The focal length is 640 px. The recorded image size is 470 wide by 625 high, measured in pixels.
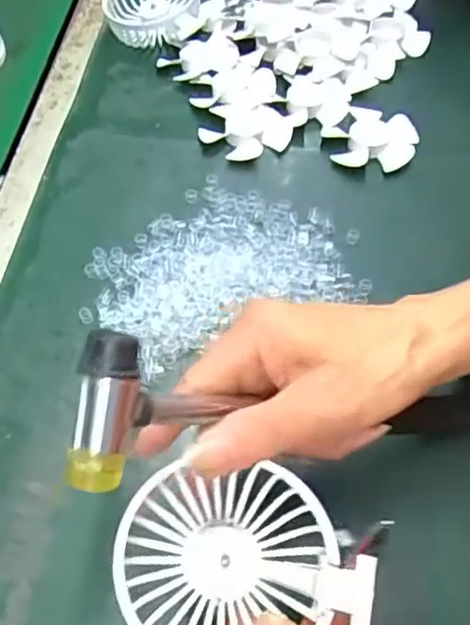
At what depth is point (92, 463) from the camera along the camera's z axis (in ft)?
0.769

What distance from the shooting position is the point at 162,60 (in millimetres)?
566

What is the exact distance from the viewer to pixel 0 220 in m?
0.475

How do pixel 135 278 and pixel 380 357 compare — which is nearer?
pixel 380 357

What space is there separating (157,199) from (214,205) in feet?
0.153

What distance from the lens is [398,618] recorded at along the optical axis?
0.335 meters

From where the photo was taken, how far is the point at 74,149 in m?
0.503

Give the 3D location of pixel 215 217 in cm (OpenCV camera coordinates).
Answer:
(-1.5, -6.9, 46.4)

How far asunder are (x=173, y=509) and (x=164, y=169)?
0.296 metres

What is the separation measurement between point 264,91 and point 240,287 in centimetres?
20.5

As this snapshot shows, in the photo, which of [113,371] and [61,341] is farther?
[61,341]

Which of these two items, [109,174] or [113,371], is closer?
[113,371]

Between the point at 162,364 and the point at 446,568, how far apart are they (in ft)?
0.632

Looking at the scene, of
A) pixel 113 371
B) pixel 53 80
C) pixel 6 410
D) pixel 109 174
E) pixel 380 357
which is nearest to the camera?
pixel 113 371

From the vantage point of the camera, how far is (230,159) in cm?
49.9

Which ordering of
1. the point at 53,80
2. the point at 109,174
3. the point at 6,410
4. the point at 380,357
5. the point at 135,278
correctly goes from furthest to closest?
the point at 53,80 > the point at 109,174 > the point at 135,278 > the point at 6,410 > the point at 380,357

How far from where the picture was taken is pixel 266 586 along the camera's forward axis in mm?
283

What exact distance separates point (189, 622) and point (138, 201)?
0.310 m

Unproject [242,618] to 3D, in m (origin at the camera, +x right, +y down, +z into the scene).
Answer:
(0.003, 0.131, 0.272)

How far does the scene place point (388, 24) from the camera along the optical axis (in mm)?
589

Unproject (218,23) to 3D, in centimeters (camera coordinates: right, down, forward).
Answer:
(-1.7, -26.5, 59.0)

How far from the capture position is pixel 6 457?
1.196 ft

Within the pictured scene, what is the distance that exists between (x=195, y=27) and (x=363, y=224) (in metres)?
0.246
